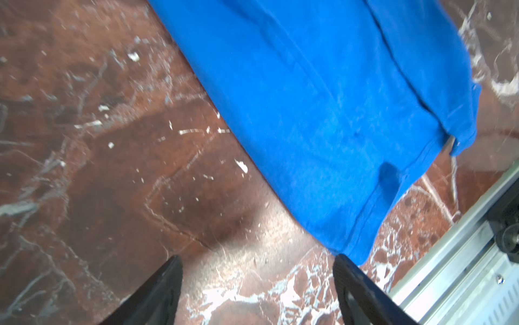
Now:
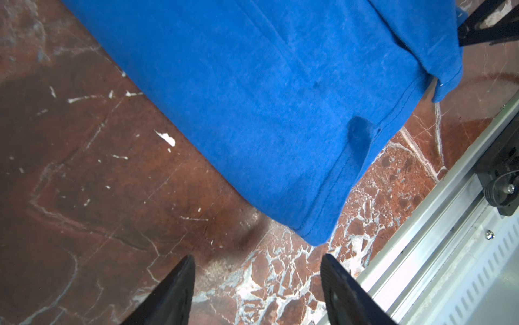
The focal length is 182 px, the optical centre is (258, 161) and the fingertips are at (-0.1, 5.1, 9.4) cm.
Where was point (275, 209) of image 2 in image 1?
[321, 232]
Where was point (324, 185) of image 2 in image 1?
[360, 217]
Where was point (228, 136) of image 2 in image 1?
[290, 169]
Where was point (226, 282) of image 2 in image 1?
[273, 289]
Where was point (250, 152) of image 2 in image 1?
[305, 184]
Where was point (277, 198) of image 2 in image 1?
[322, 223]
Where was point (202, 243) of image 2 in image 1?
[259, 253]
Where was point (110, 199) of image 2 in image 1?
[197, 209]
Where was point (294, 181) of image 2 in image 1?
[335, 211]
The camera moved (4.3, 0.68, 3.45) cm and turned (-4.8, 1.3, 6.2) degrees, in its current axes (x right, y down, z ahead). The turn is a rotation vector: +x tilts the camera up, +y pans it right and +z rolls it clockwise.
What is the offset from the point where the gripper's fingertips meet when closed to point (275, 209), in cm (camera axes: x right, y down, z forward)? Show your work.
Same point in image 1: (321, 232)
Lens distortion: small
With the camera's turn undone = (321, 232) rotated by (4.8, -1.3, -6.2) degrees = (321, 208)
Shift in x = 321 − 275 = 46 px
Pixels from centre = 321 − 258 = 63 px
Depth = (focal length × move right − pixels from centre × move ahead) / shift = (182 × 4.3 − 63 × 3.45) / 46 = (782.6 − 217.35) / 46 = 565.25 / 46 = 12.3 cm
Right of the camera ≈ 1.1 cm
Down from the camera ≈ 3.0 cm
Offset = (right, down, depth) − fingertips = (1.1, 3.0, 12.3) − (-0.1, 5.1, 9.4) = (1.2, -2.1, 2.9) cm
Between the fingers? no
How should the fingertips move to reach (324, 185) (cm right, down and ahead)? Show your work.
Same point in image 1: (360, 217)
Lens distortion: small
With the camera's turn undone = (360, 217) rotated by (4.8, -1.3, -6.2) degrees = (357, 189)
Shift in x = 357 − 324 = 33 px
Pixels from centre = 357 − 258 = 99 px
Depth = (focal length × move right − pixels from centre × move ahead) / shift = (182 × 4.3 − 99 × 3.45) / 33 = (782.6 − 341.55) / 33 = 441.05 / 33 = 13.4 cm
Right of the camera = (x − centre x) × depth / focal length = (324 − 258) × 13.4 / 182 = 4.9 cm
Down from the camera = (y − centre y) × depth / focal length = (185 − 161) × 13.4 / 182 = 1.8 cm
Offset = (right, down, depth) − fingertips = (4.9, 1.8, 13.4) − (-0.1, 5.1, 9.4) = (5.0, -3.3, 4.0) cm
Between the fingers? no
